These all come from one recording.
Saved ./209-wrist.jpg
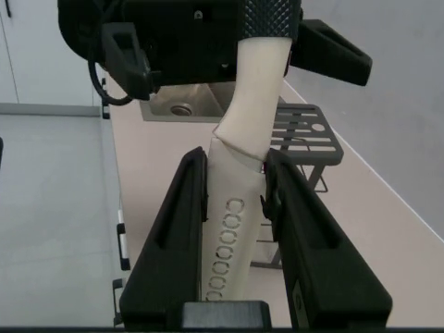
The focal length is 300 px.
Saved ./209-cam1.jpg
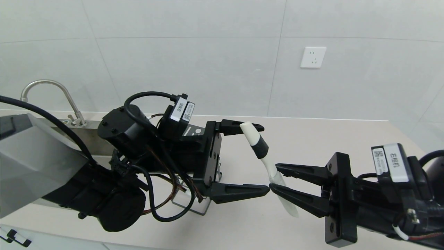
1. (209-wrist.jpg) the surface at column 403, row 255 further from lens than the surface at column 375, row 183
no
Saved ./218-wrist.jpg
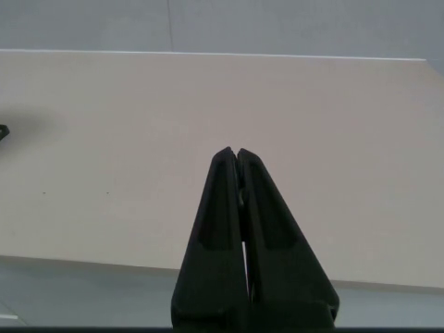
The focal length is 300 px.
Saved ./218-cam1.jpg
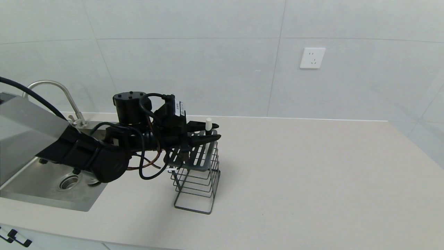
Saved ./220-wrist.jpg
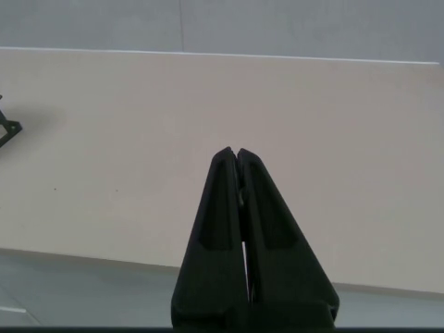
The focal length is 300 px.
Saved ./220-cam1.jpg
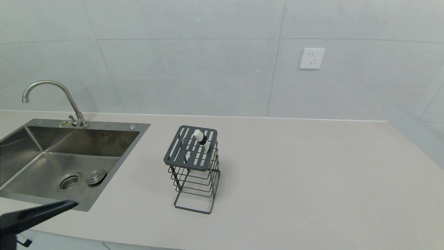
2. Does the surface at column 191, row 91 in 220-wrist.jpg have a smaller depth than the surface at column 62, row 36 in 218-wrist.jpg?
yes
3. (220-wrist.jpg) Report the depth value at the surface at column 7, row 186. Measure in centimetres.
40.4 cm
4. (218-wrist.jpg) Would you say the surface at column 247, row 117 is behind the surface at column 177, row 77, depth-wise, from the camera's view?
no
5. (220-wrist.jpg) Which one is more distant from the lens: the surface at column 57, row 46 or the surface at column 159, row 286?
the surface at column 57, row 46
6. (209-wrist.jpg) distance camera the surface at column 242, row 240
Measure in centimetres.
12.7 cm
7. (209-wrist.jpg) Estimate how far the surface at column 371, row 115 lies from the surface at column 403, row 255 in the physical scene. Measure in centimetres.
33.7 cm
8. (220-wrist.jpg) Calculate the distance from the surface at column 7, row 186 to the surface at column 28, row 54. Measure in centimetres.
49.5 cm
